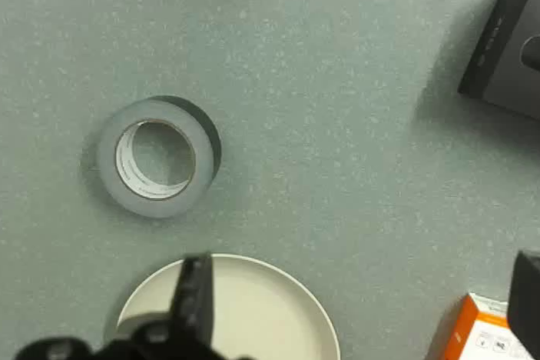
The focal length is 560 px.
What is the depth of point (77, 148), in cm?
60.8
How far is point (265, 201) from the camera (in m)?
0.60
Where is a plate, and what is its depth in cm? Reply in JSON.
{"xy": [273, 327], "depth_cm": 63.6}
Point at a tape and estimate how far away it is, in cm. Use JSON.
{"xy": [157, 200], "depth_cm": 56.6}
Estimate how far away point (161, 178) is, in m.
0.61
